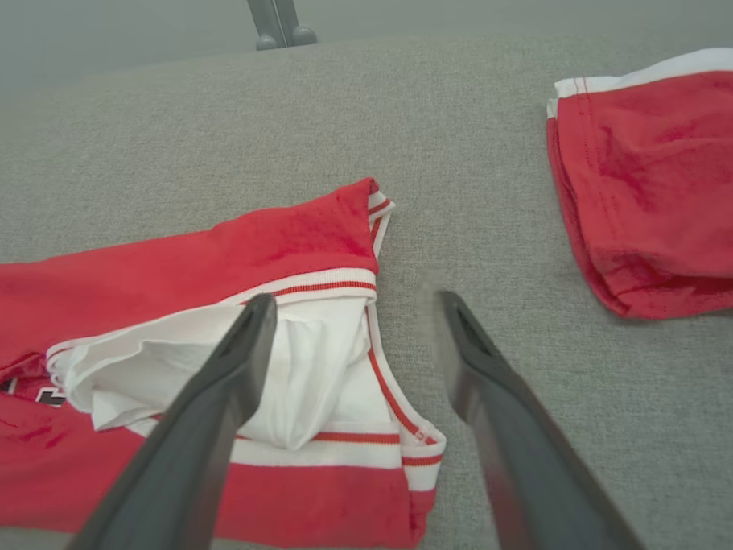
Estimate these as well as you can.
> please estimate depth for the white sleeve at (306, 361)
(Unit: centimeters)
16 cm.
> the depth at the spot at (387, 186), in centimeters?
25 cm.
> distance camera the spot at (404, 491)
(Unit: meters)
0.15 m.
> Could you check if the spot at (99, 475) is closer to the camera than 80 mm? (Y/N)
N.
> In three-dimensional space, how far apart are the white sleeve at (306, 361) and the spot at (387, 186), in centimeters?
13 cm.
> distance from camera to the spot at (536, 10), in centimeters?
61 cm.
